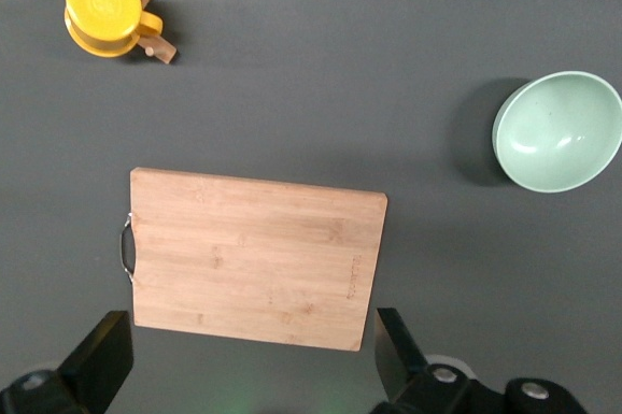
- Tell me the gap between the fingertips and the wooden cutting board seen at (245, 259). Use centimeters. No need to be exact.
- 41 centimeters away.
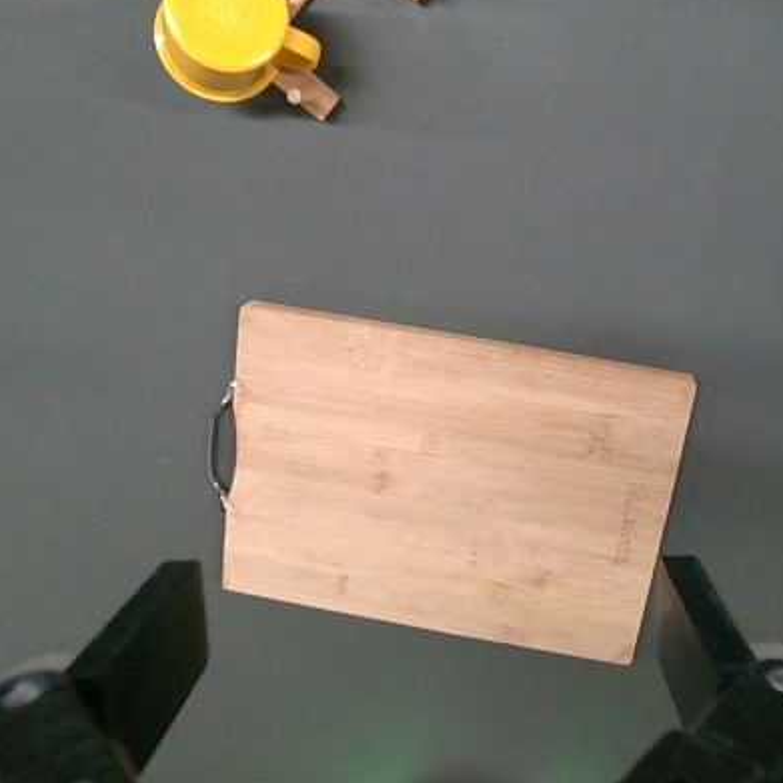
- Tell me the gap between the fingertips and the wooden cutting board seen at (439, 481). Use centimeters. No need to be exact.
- 42 centimeters away.
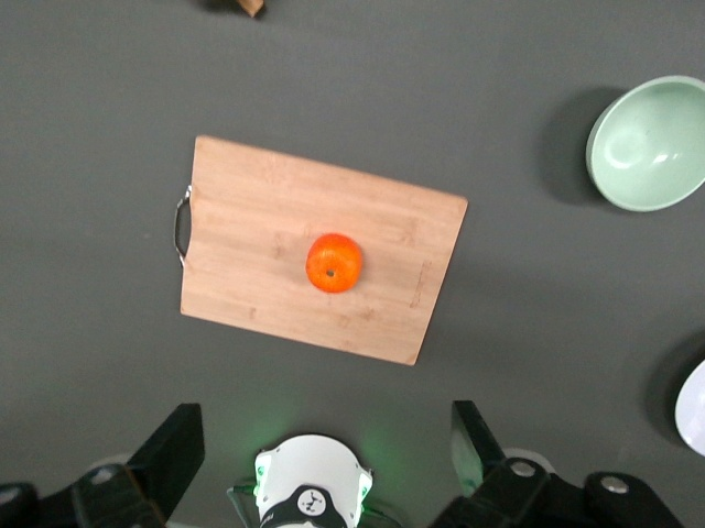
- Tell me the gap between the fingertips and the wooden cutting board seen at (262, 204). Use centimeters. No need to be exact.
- 40 centimeters away.
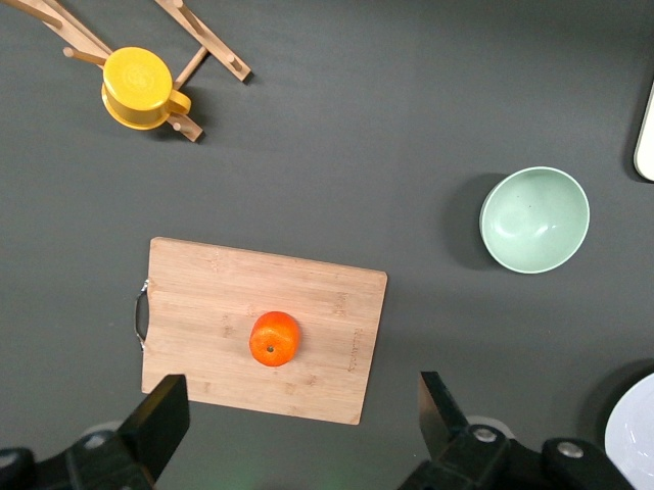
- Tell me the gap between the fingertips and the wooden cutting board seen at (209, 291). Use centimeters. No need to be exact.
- 43 centimeters away.
